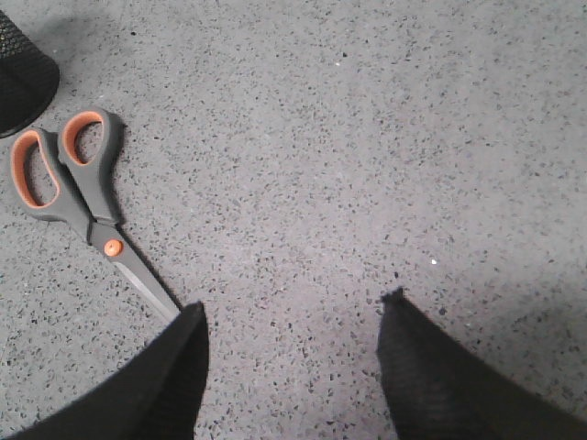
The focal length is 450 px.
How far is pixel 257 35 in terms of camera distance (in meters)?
0.32

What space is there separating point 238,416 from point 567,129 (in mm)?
225

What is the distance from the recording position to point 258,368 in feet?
0.73

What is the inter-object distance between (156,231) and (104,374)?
8.2cm

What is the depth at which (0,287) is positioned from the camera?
0.28 m

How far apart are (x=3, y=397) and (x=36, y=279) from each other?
6.6 centimetres

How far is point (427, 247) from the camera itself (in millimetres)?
231

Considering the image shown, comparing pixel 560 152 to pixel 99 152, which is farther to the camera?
pixel 99 152

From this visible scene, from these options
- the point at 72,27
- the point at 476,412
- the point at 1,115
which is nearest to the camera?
the point at 476,412

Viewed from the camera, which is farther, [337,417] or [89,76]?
[89,76]

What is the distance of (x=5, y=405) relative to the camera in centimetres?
24.1

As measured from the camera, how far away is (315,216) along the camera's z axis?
25.2cm

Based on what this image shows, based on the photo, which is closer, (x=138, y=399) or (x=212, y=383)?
(x=138, y=399)

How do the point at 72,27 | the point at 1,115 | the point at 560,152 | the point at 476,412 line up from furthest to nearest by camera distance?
1. the point at 72,27
2. the point at 1,115
3. the point at 560,152
4. the point at 476,412

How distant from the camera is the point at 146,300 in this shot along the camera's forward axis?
0.25 m

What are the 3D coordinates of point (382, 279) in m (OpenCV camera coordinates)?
(0.044, 0.035, 0.228)

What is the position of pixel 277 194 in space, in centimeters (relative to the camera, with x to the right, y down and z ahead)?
(-1.1, -0.9, 26.3)

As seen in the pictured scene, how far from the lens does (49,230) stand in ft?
0.94

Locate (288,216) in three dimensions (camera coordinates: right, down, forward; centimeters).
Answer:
(-0.5, 0.4, 25.5)

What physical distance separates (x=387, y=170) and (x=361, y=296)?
0.07 metres

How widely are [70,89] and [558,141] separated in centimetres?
32.8

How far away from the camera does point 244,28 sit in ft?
1.08

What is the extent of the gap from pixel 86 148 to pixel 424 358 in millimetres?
292
